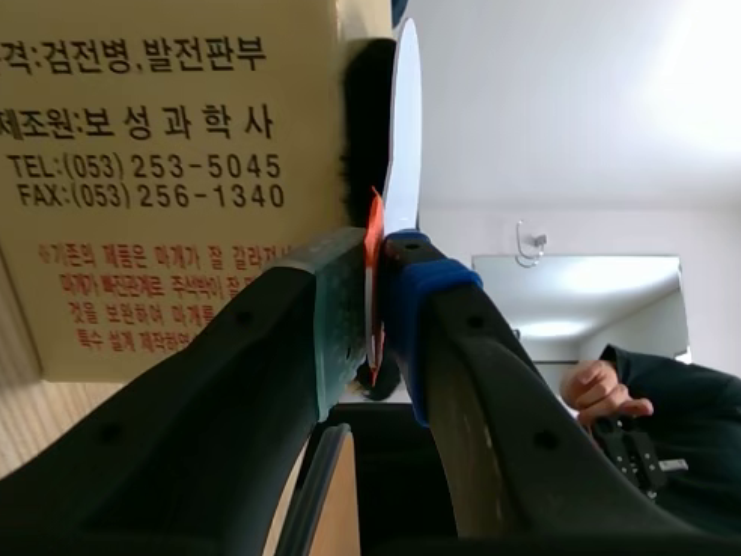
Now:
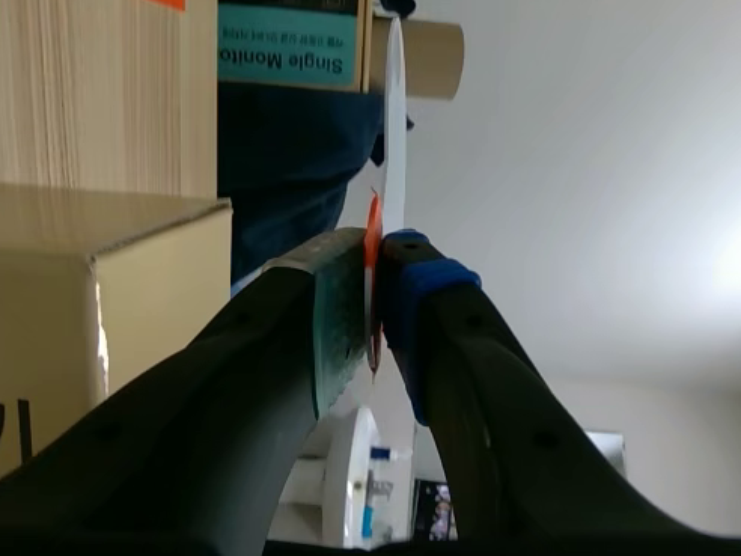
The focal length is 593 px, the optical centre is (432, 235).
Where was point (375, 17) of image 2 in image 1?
out of view
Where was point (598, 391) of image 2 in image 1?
[651, 216]
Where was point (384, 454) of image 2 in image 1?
hidden
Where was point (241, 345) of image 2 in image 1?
on the gripper
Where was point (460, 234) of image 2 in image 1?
[509, 54]
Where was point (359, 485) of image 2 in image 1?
hidden
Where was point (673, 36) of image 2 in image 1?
out of view
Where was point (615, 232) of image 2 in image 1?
[677, 35]
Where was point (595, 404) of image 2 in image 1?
[649, 229]
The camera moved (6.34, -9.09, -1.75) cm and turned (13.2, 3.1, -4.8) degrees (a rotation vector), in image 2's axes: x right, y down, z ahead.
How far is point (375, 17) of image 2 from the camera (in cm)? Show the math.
Same point in image 1: out of view, so can't triangulate
Estimated depth ≈ 57.9 cm
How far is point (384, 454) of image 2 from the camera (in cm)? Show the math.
Same point in image 1: hidden, so can't triangulate
Estimated depth ≈ 234.2 cm
